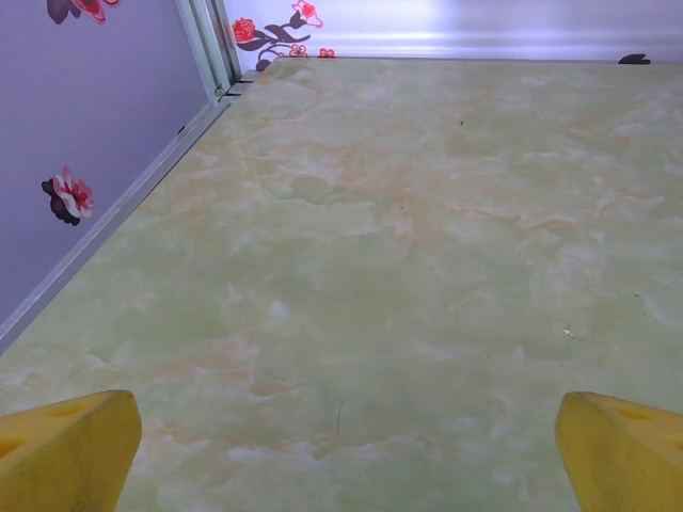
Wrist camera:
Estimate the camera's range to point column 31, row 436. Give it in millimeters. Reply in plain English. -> The range from the camera to point column 31, row 436 is 68 millimeters.
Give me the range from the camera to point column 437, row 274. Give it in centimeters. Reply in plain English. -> In camera coordinates, point column 437, row 274 has a depth of 22 centimeters.
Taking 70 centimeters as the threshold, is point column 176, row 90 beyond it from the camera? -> No.
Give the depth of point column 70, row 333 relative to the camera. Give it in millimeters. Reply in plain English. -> The z-distance from the camera to point column 70, row 333 is 217 millimeters.
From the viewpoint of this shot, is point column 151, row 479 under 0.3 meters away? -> Yes.
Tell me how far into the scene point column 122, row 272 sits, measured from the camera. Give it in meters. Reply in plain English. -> The range from the camera to point column 122, row 272 is 0.24 meters.
